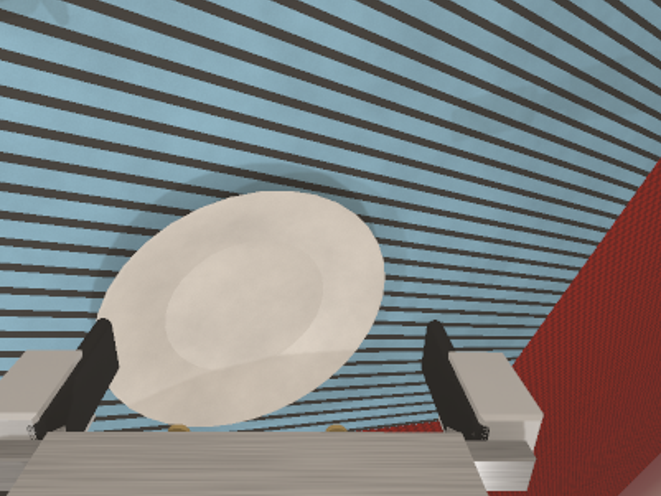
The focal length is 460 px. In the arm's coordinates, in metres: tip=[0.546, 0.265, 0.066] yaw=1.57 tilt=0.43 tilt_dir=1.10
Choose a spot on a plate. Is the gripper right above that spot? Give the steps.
Plate: pixel (243, 307)
Going straight down, the gripper lands at: (179, 155)
Offset right in the image ~ 0.031 m
Offset up in the image ~ -0.126 m
Image right, in the arm's axes = (cos(yaw), sin(yaw)) = (cos(1.57), sin(1.57)) = (0.001, 1.000)
Image up, in the arm's axes = (-sin(yaw), cos(yaw)) = (-1.000, 0.001)
Move = offset right * image right + offset up * image up = 0.031 * (0.001, 1.000) + (-0.126) * (-1.000, 0.001) = (0.126, 0.031) m
Goal = tip + move = (0.546, 0.265) + (0.126, 0.031) = (0.672, 0.296) m
Length of the move = sqrt(0.126**2 + 0.031**2) = 0.130 m
Lined up (within 0.02 m)? 0.130 >= 0.02, so no
